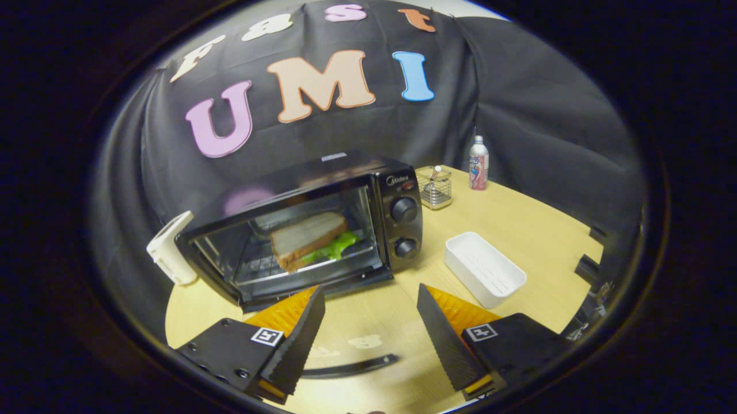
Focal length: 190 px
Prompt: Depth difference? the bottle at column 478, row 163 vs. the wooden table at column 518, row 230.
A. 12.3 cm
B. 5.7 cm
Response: A

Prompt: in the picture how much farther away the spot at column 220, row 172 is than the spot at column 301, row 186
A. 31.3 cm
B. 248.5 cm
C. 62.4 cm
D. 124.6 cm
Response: A

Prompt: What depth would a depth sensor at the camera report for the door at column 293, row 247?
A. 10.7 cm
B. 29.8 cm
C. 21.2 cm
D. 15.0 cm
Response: C

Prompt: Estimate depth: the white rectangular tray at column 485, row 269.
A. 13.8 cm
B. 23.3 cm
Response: B

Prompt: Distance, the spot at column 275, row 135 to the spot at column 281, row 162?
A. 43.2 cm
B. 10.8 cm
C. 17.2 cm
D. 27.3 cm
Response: B

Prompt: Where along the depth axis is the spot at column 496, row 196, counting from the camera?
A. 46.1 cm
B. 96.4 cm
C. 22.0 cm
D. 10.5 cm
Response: A

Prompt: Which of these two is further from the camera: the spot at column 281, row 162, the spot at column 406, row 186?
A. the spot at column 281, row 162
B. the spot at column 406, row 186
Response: A

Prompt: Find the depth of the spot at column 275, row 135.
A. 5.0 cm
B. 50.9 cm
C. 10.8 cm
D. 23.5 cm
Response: B

